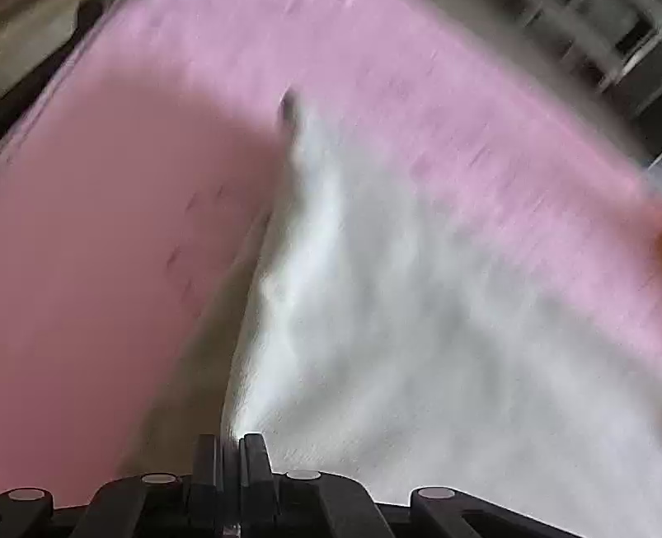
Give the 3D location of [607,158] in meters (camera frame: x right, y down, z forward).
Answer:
(0.337, -0.134, 0.681)

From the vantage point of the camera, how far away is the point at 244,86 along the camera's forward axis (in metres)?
0.351

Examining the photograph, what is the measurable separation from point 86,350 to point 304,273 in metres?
0.097

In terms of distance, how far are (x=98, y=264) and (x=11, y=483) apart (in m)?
0.096

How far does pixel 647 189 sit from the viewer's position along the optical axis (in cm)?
71.2

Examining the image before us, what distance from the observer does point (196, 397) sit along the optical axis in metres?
0.222

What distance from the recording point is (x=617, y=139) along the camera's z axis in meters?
2.183

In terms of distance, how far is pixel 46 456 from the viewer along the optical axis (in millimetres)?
179

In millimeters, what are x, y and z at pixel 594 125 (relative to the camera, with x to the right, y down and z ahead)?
(997, -536, 2104)

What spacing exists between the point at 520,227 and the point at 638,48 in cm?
219.9

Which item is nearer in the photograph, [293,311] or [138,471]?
[138,471]

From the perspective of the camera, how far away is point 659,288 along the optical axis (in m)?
0.576

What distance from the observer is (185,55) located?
338 millimetres

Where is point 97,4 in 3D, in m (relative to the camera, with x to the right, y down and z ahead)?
(-0.141, -0.170, 0.341)

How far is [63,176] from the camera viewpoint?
24.5 centimetres

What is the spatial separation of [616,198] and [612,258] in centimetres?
12.6

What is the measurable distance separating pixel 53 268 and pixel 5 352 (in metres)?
0.042

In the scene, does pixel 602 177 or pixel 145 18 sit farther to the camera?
pixel 602 177

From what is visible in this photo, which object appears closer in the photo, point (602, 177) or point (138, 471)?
point (138, 471)

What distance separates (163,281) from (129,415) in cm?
6.2

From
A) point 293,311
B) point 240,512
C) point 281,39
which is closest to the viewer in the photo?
point 240,512

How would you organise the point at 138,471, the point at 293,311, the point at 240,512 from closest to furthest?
the point at 240,512 → the point at 138,471 → the point at 293,311

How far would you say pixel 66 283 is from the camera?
0.219 m
